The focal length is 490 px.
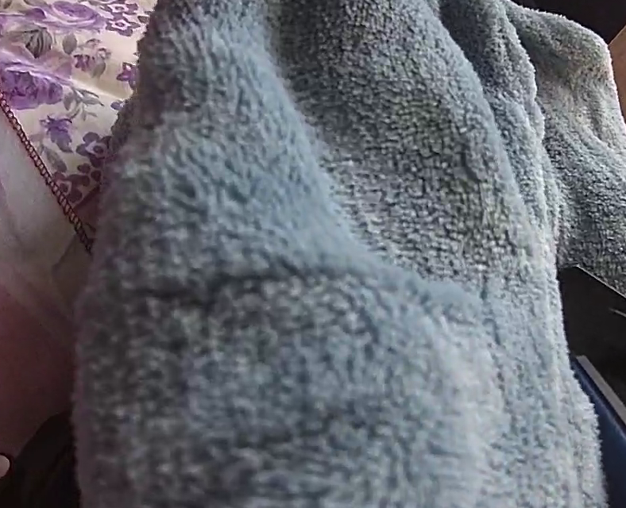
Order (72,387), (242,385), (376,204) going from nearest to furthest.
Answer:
1. (242,385)
2. (376,204)
3. (72,387)

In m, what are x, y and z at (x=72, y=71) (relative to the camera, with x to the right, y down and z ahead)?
(-0.081, -0.059, 0.141)

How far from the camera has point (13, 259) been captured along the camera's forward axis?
4.09 inches

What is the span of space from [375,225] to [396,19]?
0.04m

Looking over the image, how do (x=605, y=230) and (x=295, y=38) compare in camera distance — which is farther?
(x=605, y=230)

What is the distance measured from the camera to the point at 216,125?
0.210ft

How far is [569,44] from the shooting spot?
14.1 cm

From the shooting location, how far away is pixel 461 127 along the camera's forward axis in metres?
0.08

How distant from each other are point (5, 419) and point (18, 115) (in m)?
0.09

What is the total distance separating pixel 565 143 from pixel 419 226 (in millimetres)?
87

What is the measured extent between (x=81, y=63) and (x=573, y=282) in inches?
6.51

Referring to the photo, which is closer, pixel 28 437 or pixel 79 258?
pixel 28 437

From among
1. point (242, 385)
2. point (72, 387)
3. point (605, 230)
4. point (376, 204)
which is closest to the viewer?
point (242, 385)

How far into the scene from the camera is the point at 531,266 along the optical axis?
7.2 cm

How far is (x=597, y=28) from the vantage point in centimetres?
34.5

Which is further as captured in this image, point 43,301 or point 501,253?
point 43,301

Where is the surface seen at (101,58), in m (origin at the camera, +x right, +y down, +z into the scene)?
(-0.075, -0.067, 0.149)

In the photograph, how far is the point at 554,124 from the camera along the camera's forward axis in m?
0.13

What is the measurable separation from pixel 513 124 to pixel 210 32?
64 millimetres

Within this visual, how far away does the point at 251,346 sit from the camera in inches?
2.10

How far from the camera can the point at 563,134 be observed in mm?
130

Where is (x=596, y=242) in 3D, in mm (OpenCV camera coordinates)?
(77, -2, 118)

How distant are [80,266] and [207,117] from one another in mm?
69
